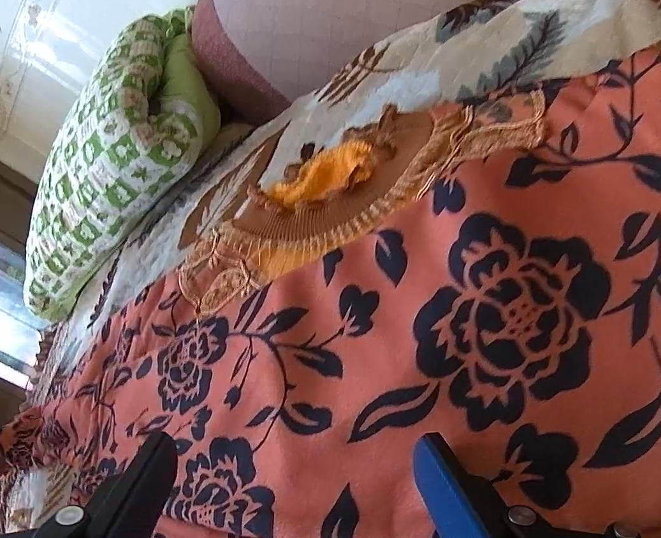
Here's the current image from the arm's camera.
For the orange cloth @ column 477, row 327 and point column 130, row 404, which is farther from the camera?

point column 130, row 404

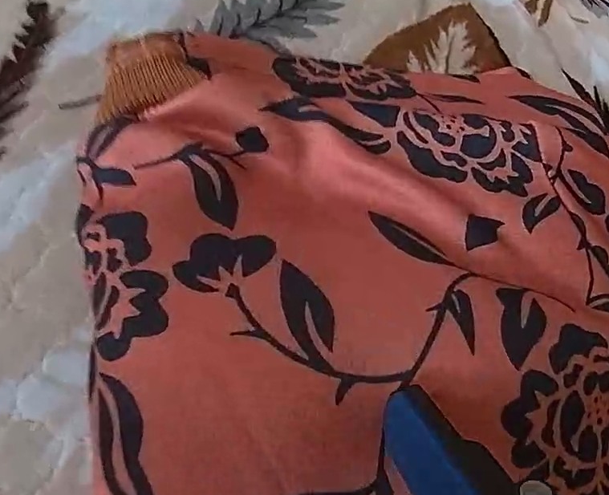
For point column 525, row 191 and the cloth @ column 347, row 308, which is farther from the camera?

point column 525, row 191

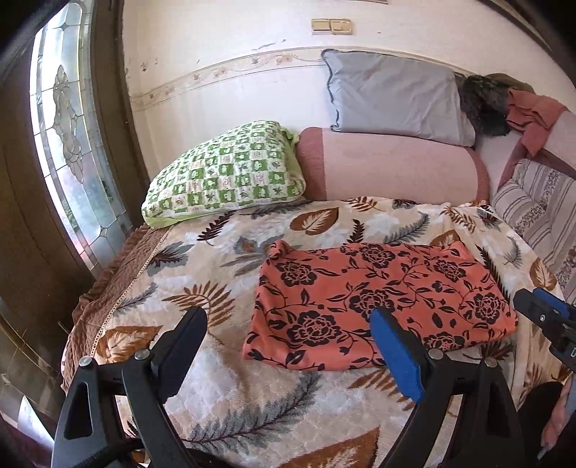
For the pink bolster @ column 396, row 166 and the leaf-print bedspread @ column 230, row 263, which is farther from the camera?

the pink bolster

